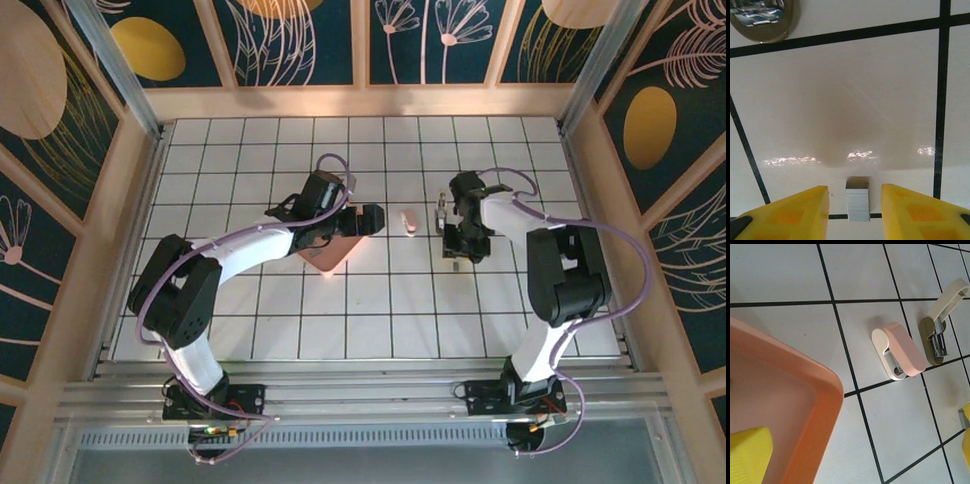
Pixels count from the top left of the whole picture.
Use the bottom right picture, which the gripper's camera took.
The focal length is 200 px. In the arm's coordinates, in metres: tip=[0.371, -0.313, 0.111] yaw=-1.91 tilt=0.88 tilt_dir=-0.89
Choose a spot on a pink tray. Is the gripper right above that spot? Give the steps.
Pink tray: pixel (812, 409)
Spot straight below the gripper: (816, 429)
Error right in the image ≈ 0.004 m
Error up in the image ≈ 0.015 m
Image right, in the arm's axes = (cos(yaw), sin(yaw)) = (cos(-1.91), sin(-1.91)) = (-0.333, -0.943)
Image up, in the arm's axes = (-sin(yaw), cos(yaw)) = (0.943, -0.333)
Move = error right · image right + error up · image up = 0.004 · (-0.333, -0.943) + 0.015 · (0.943, -0.333) = (0.013, -0.009) m
Target = tip + move = (0.371, -0.313) + (0.013, -0.009) = (0.384, -0.322) m
Length of the move = √(0.013² + (-0.009)²) = 0.016 m
Lined up (within 0.02 m)? 0.016 < 0.02, so yes
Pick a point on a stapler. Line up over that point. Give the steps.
Stapler: pixel (936, 339)
Spot straight below the gripper: (816, 429)
Error right in the image ≈ 0.160 m
Error up in the image ≈ 0.109 m
Image right, in the arm's axes = (cos(yaw), sin(yaw)) = (cos(-1.91), sin(-1.91)) = (-0.333, -0.943)
Image up, in the arm's axes = (-sin(yaw), cos(yaw)) = (0.943, -0.333)
Move = error right · image right + error up · image up = 0.160 · (-0.333, -0.943) + 0.109 · (0.943, -0.333) = (0.050, -0.187) m
Target = tip + move = (0.371, -0.313) + (0.050, -0.187) = (0.421, -0.500) m
Length of the move = √(0.050² + (-0.187)²) = 0.194 m
Lined up before moving (within 0.02 m)? 0.194 ≥ 0.02, so no
